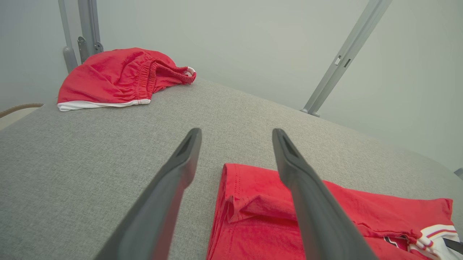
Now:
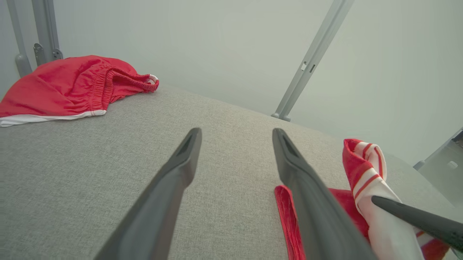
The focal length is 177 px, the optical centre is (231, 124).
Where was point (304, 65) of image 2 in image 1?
[339, 59]
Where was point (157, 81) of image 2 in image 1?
[194, 74]
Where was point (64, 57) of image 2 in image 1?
[105, 49]
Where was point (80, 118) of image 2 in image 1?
[128, 106]
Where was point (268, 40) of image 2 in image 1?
[302, 32]
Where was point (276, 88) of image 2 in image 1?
[307, 83]
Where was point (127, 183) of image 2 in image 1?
hidden
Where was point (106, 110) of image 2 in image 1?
[150, 100]
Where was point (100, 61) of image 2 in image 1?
[143, 53]
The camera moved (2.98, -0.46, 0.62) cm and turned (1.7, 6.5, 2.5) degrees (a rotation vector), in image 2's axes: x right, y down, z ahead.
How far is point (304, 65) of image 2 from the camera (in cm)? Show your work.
In image 1: (339, 59)
Lens distortion: small
With the camera's turn undone = (339, 59) rotated by (-1.7, -6.5, -2.5) degrees = (310, 65)
Disparity in x = 310 − 304 = 6 px, too small to triangulate
Estimated depth ≈ 72.7 cm
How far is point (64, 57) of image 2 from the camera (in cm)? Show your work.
In image 1: (105, 49)
Lens distortion: too large to triangulate
Estimated depth ≈ 70.3 cm
